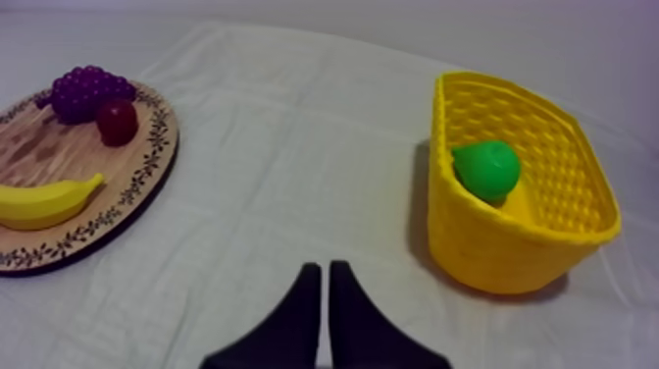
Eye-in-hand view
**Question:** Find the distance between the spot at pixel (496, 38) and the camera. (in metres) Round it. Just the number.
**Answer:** 0.56

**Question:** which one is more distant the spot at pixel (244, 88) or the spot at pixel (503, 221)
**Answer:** spot at pixel (244, 88)

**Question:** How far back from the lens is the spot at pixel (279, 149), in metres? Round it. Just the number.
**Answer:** 0.40

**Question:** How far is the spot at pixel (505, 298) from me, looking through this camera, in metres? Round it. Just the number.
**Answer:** 0.31

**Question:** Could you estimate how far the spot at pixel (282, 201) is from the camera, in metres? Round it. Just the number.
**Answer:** 0.35

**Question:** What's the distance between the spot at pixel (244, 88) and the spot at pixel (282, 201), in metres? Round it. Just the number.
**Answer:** 0.20

